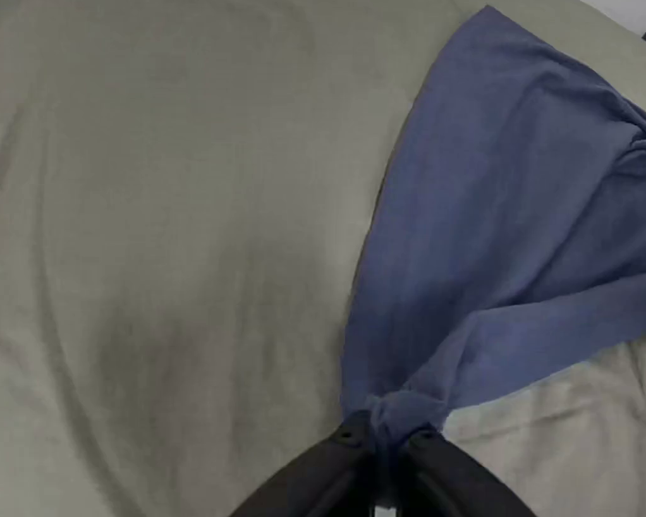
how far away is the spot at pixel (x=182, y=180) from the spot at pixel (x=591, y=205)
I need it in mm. 262 millimetres
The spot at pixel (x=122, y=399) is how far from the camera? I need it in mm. 129 millimetres
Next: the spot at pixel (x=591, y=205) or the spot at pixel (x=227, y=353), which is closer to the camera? the spot at pixel (x=227, y=353)
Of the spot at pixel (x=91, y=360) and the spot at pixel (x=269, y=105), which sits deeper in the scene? the spot at pixel (x=269, y=105)
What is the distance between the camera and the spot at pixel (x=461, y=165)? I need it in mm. 201 millimetres
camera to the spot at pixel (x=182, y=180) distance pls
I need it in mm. 176 millimetres
